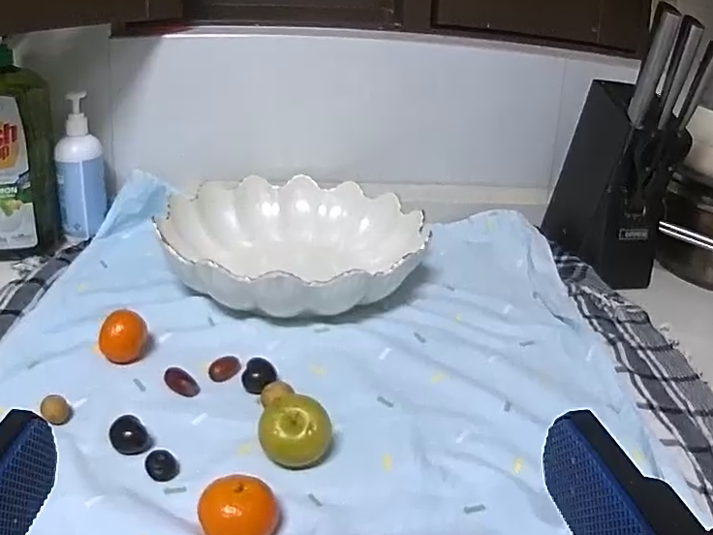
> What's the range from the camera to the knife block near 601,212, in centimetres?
62.8
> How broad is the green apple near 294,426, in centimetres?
4.7
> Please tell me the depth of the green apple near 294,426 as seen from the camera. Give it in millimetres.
367
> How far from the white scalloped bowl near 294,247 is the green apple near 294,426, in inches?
13.8
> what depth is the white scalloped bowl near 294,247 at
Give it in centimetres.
70.1
